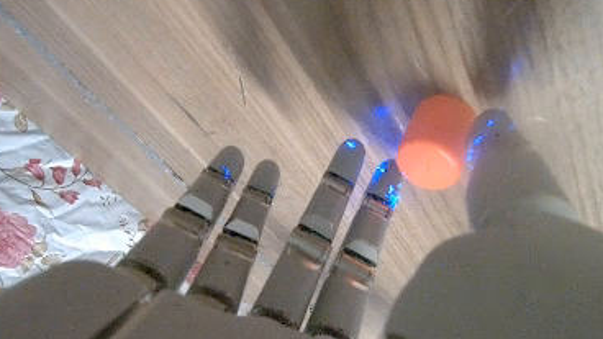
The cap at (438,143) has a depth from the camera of 13.7 cm.
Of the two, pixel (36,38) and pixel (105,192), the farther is pixel (105,192).
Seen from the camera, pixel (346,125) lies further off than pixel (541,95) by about 6.2 cm.
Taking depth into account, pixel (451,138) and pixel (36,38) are 32.9 cm apart.
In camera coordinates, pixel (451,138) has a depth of 13.7 cm.
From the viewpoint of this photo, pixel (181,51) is 22.2 cm away.
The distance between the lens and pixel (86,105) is 36.6 cm.
